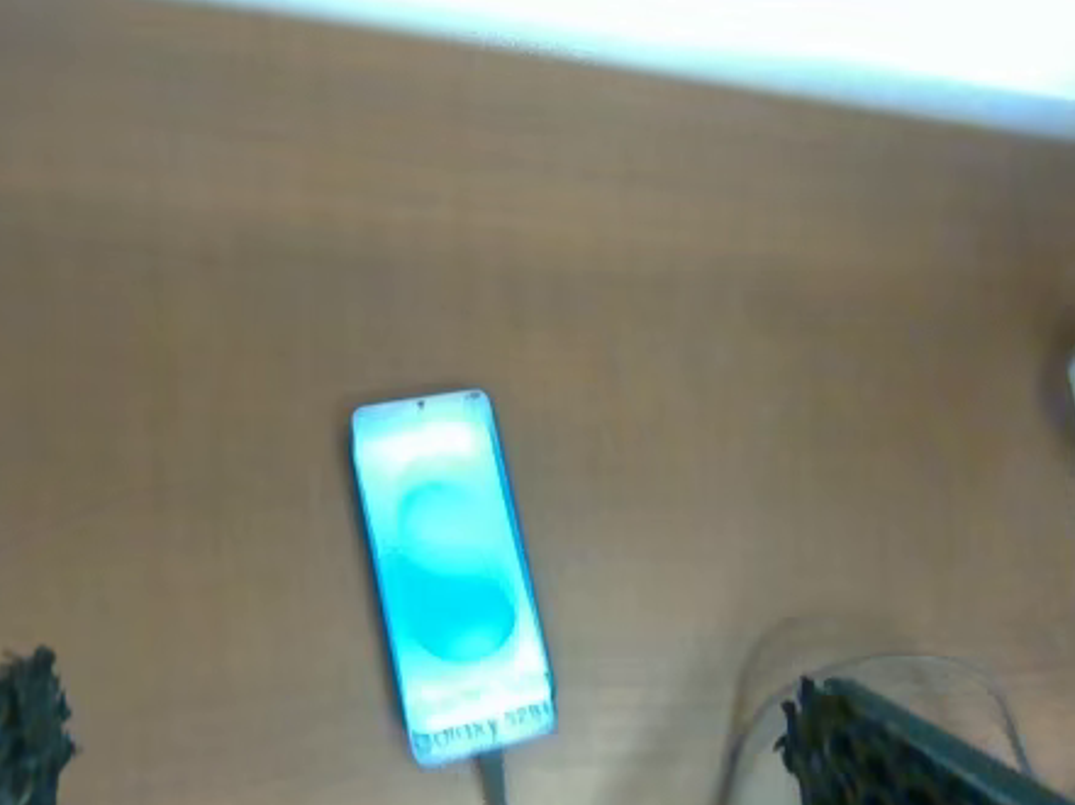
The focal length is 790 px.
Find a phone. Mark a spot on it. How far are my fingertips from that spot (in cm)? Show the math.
Where the fingertips would meet: pixel (434, 713), depth: about 9.5 cm
Phone: pixel (449, 557), depth: about 37.8 cm
Forward = object depth - fingertip depth = 37.8 - 9.5 = 28.3 cm
Right of the fingertips: about 0.4 cm
Down from the fingertips: about 2.5 cm
Distance = sqrt(forward^2 + right^2 + down^2) = sqrt(28.3^2 + 0.4^2 + 2.5^2) = 28.4 cm
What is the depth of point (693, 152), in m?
0.490
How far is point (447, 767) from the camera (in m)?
0.364
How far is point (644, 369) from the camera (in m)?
0.444
